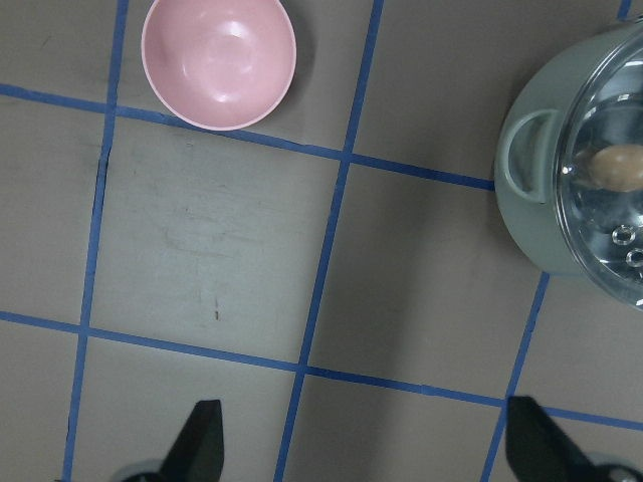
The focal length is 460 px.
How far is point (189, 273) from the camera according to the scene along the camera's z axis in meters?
0.49

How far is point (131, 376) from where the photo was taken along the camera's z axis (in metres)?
0.51

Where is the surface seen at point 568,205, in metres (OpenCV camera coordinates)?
(0.191, -0.027, 0.365)

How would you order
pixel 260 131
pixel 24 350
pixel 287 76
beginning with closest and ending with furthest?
1. pixel 287 76
2. pixel 260 131
3. pixel 24 350

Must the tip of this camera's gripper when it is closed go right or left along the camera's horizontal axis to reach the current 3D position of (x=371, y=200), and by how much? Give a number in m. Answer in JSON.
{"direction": "right", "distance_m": 0.035}

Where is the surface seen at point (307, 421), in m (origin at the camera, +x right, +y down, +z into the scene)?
(-0.020, 0.205, 0.526)

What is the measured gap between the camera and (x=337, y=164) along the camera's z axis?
1.568 ft

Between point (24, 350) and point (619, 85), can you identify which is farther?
point (24, 350)

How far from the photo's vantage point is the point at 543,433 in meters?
0.12

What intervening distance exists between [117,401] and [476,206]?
447mm

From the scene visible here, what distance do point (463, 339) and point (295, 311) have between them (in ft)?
0.62

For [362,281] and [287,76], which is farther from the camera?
[362,281]

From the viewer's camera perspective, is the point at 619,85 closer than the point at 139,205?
Yes

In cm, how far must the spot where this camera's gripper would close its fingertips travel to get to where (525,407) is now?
5.4

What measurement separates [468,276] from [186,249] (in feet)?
0.99

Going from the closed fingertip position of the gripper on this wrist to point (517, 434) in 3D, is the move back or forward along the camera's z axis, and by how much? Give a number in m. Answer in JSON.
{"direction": "back", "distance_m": 0.024}

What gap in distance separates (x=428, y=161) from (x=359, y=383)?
0.834ft

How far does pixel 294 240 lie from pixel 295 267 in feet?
0.10

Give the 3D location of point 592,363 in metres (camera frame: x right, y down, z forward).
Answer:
(0.300, 0.139, 0.522)

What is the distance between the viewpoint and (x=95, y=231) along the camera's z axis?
48.3 centimetres

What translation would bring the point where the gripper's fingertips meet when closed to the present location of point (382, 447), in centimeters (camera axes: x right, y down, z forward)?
(5.3, 18.0, 37.4)

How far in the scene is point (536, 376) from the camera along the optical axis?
1.718ft

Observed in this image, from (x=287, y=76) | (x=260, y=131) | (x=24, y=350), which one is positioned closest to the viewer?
(x=287, y=76)

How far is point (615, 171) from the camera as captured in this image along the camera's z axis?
1.364 ft

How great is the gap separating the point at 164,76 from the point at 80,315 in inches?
10.56

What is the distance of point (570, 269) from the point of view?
40.1 cm

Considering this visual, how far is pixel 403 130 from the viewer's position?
1.554ft
